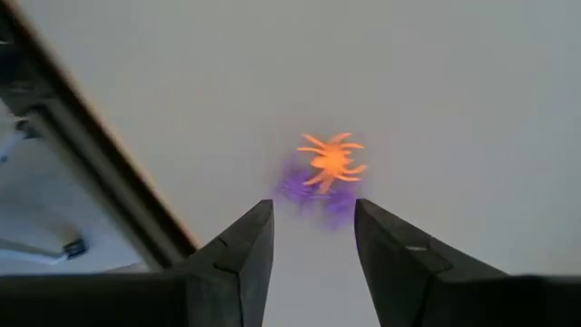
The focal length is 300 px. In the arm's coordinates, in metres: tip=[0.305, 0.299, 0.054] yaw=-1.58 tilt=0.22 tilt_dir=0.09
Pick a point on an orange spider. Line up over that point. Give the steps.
Orange spider: pixel (331, 163)
Going straight down, the gripper lands at: (310, 179)
Gap right in the picture ≈ 0.012 m
Gap up in the picture ≈ 0.009 m
Picture right, in the arm's axes = (cos(yaw), sin(yaw)) = (cos(-1.58), sin(-1.58)) = (-0.009, -1.000)
Picture up, in the arm's axes = (-sin(yaw), cos(yaw)) = (1.000, -0.009)
Move = gap right × picture right + gap up × picture up = 0.012 × (-0.009, -1.000) + 0.009 × (1.000, -0.009) = (0.009, -0.012) m
Target = tip + move = (0.305, 0.299) + (0.009, -0.012) = (0.314, 0.287) m
Distance to move = √(0.009² + (-0.012)²) = 0.015 m
Lined up before the move (within 0.02 m)? 0.015 < 0.02, so yes
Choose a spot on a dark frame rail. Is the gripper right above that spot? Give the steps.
Dark frame rail: pixel (100, 173)
Going straight down, the gripper lands at: (310, 179)
Gap right in the picture ≈ -0.118 m
Gap up in the picture ≈ 0.005 m
Picture right, in the arm's axes = (cos(yaw), sin(yaw)) = (cos(-1.58), sin(-1.58)) = (-0.009, -1.000)
Picture up, in the arm's axes = (-sin(yaw), cos(yaw)) = (1.000, -0.009)
Move = gap right × picture right + gap up × picture up = -0.118 × (-0.009, -1.000) + 0.005 × (1.000, -0.009) = (0.006, 0.118) m
Target = tip + move = (0.305, 0.299) + (0.006, 0.118) = (0.311, 0.417) m
Distance to move = √(0.006² + 0.118²) = 0.118 m
Lined up (within 0.02 m)? 0.118 ≥ 0.02, so no
